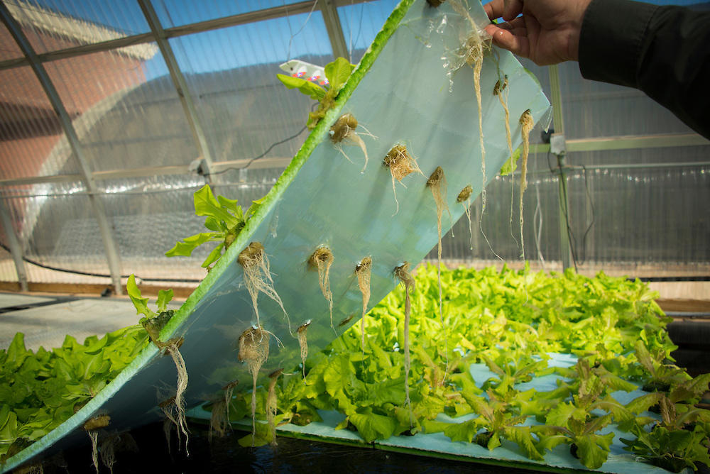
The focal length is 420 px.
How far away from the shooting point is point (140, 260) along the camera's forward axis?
13.4ft

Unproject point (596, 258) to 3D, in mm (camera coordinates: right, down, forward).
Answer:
(1830, 164, 3199)

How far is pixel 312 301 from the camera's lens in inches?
40.8

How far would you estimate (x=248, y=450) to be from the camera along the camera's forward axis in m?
1.16

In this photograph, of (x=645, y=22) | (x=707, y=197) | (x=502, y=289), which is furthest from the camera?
(x=707, y=197)

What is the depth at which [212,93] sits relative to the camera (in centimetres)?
347

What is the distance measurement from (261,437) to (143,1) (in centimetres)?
309

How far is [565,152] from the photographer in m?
3.02

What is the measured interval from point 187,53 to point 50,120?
4.77ft

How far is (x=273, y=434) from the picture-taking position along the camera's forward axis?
1.13 meters

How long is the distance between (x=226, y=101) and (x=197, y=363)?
2951 mm

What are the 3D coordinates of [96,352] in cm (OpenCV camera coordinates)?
(-88, 39, 144)

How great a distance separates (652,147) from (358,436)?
294 cm

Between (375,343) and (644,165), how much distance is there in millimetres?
2573

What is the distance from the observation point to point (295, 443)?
1.19 meters

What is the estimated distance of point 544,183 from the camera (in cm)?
324

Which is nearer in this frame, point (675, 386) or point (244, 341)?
point (244, 341)

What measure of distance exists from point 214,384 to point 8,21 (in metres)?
3.49

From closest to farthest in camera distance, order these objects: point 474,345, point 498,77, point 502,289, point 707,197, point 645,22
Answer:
point 645,22 → point 498,77 → point 474,345 → point 502,289 → point 707,197

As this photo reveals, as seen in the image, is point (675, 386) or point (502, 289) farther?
point (502, 289)

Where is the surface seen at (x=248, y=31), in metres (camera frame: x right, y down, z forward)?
(-0.80, -1.53, 3.15)

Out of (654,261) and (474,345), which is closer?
(474,345)

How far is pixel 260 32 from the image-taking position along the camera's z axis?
10.3 ft
